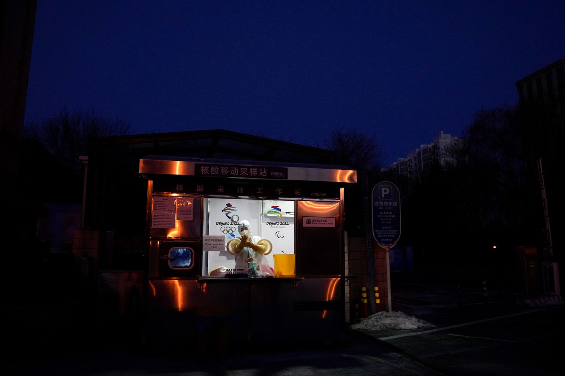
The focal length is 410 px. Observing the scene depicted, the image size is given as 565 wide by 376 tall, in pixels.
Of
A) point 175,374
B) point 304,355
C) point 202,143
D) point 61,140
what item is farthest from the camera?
point 61,140

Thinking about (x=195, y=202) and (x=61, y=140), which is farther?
(x=61, y=140)

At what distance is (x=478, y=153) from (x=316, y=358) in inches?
1008

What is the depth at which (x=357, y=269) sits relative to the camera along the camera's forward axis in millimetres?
10220

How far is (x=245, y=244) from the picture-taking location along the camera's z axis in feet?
27.8

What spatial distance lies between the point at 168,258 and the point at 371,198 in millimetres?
5274

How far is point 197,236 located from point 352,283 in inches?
177

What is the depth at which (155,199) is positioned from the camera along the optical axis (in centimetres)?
731

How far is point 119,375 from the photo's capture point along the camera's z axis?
5.92 meters

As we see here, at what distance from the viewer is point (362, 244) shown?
1031 cm

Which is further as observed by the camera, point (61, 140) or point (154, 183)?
point (61, 140)

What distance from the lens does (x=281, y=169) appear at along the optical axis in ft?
25.4

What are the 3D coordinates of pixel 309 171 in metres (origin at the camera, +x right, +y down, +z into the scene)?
(0.51, -0.32, 7.85)

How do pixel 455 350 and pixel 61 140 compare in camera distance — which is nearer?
pixel 455 350

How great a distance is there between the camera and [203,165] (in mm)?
7409

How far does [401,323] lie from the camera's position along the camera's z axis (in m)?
9.28

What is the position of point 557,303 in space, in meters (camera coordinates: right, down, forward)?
(8.90, 3.73, 13.47)

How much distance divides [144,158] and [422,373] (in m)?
5.65

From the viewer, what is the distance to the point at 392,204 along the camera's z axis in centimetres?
1029

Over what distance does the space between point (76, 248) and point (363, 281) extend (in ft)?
21.8

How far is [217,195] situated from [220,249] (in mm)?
1034

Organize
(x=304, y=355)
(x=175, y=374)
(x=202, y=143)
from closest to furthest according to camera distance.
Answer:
(x=175, y=374), (x=304, y=355), (x=202, y=143)

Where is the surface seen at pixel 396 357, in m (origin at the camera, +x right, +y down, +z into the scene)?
(1.94, 2.88, 7.10)
